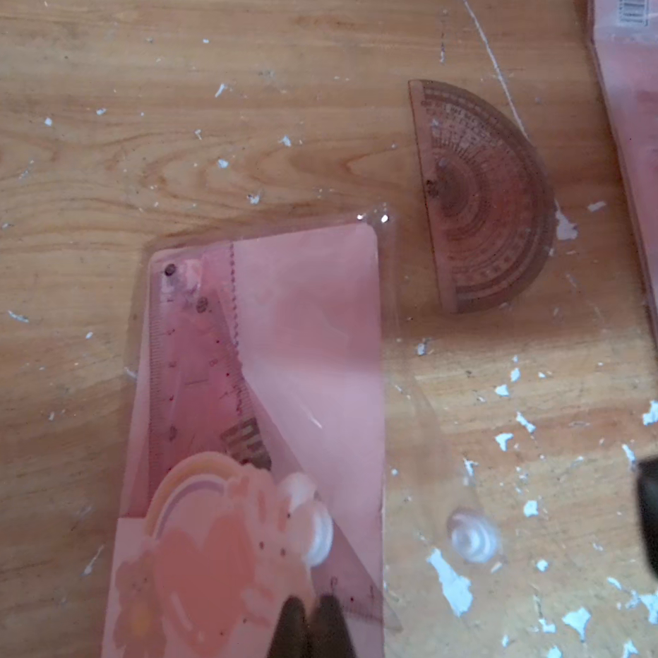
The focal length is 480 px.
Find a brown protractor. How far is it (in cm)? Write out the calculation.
Location: (481, 200)
Edge pixels: (473, 93), (505, 302)
Span in the image = √((505 - 473)² + (302 - 93)²) = 211 px
True span ≈ 9.1 cm
Distance from the camera = focal length · true span / span in the image = 480 · 9.1 / 211 = 20.7 cm
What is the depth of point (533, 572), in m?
0.158
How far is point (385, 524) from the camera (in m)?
0.154
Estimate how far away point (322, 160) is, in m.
0.188
